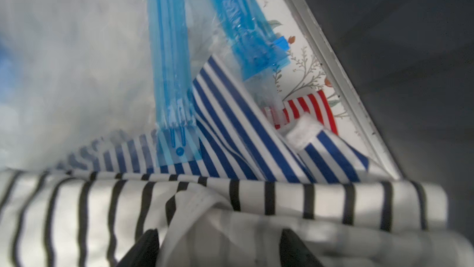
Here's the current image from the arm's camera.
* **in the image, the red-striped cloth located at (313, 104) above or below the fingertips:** above
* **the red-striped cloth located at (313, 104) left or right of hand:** right
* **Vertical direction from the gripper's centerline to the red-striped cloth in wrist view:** up
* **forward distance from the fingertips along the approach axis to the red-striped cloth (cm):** 10.6
